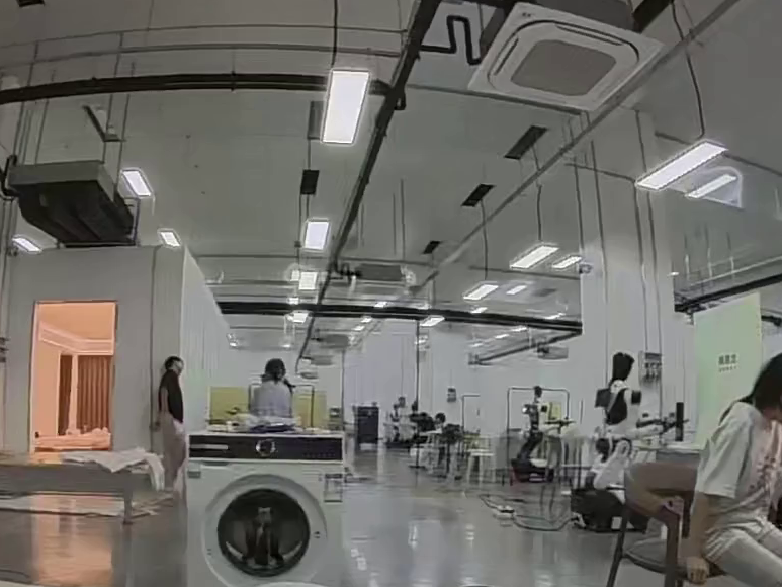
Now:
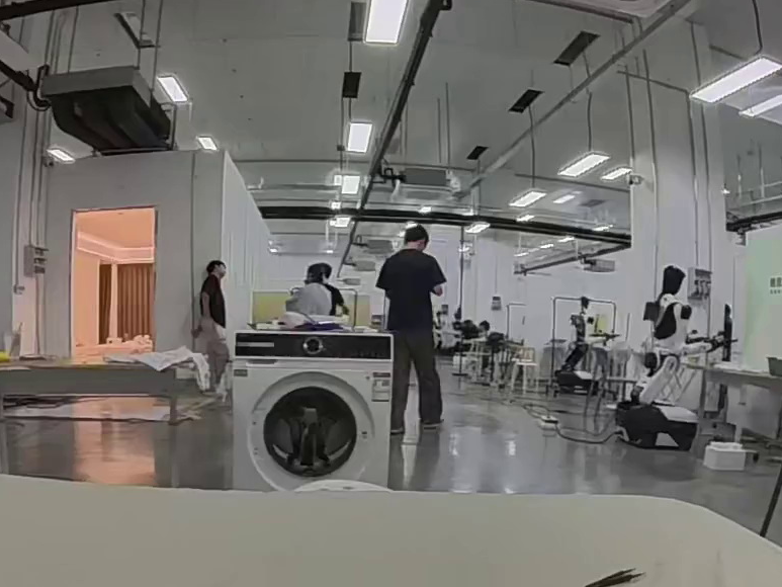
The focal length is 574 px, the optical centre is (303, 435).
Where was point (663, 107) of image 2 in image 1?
[610, 196]
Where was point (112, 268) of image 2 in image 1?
[73, 360]
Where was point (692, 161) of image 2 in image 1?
[640, 246]
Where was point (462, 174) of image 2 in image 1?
[417, 268]
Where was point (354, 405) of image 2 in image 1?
[307, 506]
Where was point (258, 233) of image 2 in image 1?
[217, 327]
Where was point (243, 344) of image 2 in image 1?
[197, 446]
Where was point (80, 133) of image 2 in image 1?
[45, 224]
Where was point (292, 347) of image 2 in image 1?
[245, 449]
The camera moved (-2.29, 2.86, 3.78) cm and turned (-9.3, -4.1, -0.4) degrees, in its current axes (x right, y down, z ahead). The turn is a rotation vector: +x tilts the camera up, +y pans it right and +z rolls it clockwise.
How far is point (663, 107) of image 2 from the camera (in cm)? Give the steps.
In image 1: (610, 196)
Lens distortion: too large to triangulate
Depth ~ 556.7 cm
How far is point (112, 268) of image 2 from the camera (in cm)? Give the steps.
In image 1: (73, 360)
Lens distortion: too large to triangulate
Depth ~ 703.8 cm
